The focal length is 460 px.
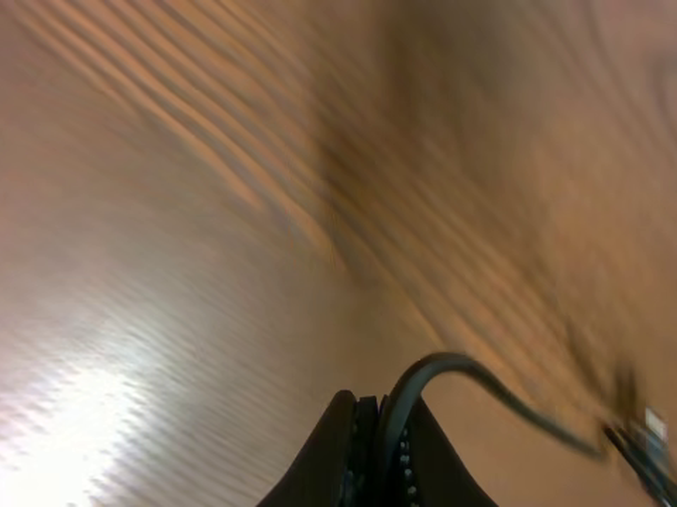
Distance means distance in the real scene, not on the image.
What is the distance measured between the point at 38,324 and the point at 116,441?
0.071 m

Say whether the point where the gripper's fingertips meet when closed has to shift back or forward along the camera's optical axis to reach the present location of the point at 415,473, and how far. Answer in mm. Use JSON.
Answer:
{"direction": "back", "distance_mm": 33}

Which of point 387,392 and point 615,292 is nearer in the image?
point 387,392

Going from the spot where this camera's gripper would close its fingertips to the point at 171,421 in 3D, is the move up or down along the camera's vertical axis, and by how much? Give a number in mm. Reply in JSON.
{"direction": "down", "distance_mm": 56}

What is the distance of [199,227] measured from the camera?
251 mm

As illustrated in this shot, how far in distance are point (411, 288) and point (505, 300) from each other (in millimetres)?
66

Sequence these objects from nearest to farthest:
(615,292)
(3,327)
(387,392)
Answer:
1. (3,327)
2. (387,392)
3. (615,292)

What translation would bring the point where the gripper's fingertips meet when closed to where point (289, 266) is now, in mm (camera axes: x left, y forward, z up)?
(34, 166, 26)

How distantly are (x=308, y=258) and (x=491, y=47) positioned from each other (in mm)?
175

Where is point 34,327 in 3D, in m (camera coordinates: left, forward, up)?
(0.149, 0.238, -0.037)

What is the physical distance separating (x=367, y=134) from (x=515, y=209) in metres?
0.107

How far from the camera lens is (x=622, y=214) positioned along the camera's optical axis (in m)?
0.304

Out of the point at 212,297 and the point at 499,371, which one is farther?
the point at 499,371

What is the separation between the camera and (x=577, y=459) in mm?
304

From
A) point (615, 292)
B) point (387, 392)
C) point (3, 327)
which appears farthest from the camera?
point (615, 292)

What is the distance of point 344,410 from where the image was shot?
8.2cm

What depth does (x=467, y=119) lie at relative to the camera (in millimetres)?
278

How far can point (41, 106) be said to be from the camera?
0.235 m

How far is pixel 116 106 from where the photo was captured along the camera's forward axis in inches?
9.48

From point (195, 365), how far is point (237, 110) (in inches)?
5.48

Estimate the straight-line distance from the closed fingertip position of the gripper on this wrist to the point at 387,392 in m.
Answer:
0.188

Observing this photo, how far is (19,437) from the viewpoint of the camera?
0.239 metres

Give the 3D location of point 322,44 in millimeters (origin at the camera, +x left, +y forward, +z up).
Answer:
(9, 259, 118)

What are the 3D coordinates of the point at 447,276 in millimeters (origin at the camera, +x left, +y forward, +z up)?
(-68, 280, -14)

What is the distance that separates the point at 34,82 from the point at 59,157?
37 mm

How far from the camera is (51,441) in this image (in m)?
0.242

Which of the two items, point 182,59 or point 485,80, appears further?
point 485,80
